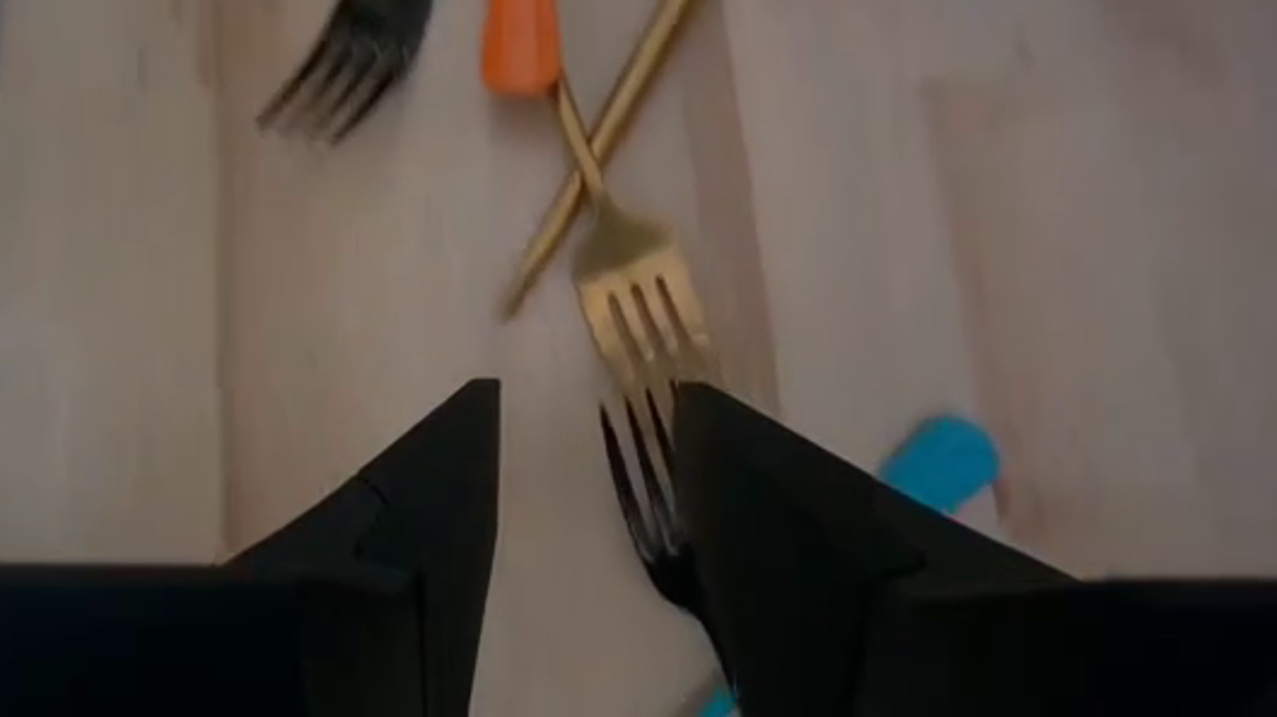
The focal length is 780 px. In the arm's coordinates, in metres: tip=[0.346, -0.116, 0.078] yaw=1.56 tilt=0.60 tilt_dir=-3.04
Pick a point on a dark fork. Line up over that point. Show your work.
Dark fork: pixel (650, 500)
Going straight down, the gripper lands at: (598, 454)
Error right in the picture ≈ 0.012 m
Error up in the picture ≈ -0.011 m
Picture right, in the arm's axes = (cos(yaw), sin(yaw)) = (cos(1.56), sin(1.56)) = (0.011, 1.000)
Picture up, in the arm's axes = (-sin(yaw), cos(yaw)) = (-1.000, 0.011)
Move = error right · picture right + error up · picture up = 0.012 · (0.011, 1.000) + (-0.011) · (-1.000, 0.011) = (0.011, 0.012) m
Target = tip + move = (0.346, -0.116) + (0.011, 0.012) = (0.357, -0.104) m
Distance to move = √(0.011² + 0.012²) = 0.016 m
Lined up before the move (within 0.02 m)? 0.016 < 0.02, so yes
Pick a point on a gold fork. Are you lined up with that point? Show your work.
Gold fork: pixel (643, 307)
Going straight down, the gripper lands at: (598, 454)
Error right in the picture ≈ 0.012 m
Error up in the picture ≈ 0.035 m
Picture right, in the arm's axes = (cos(yaw), sin(yaw)) = (cos(1.56), sin(1.56)) = (0.011, 1.000)
Picture up, in the arm's axes = (-sin(yaw), cos(yaw)) = (-1.000, 0.011)
Move = error right · picture right + error up · picture up = 0.012 · (0.011, 1.000) + 0.035 · (-1.000, 0.011) = (-0.035, 0.012) m
Target = tip + move = (0.346, -0.116) + (-0.035, 0.012) = (0.311, -0.104) m
Distance to move = √((-0.035)² + 0.012²) = 0.037 m
Lined up (within 0.02 m)? 0.037 ≥ 0.02, so no
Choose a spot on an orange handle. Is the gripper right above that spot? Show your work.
Orange handle: pixel (520, 13)
Going straight down, the gripper lands at: (598, 454)
Error right in the picture ≈ -0.017 m
Error up in the picture ≈ 0.104 m
Picture right, in the arm's axes = (cos(yaw), sin(yaw)) = (cos(1.56), sin(1.56)) = (0.011, 1.000)
Picture up, in the arm's axes = (-sin(yaw), cos(yaw)) = (-1.000, 0.011)
Move = error right · picture right + error up · picture up = -0.017 · (0.011, 1.000) + 0.104 · (-1.000, 0.011) = (-0.104, -0.016) m
Target = tip + move = (0.346, -0.116) + (-0.104, -0.016) = (0.242, -0.132) m
Distance to move = √((-0.104)² + (-0.016)²) = 0.105 m
Lined up (within 0.02 m)? 0.105 ≥ 0.02, so no
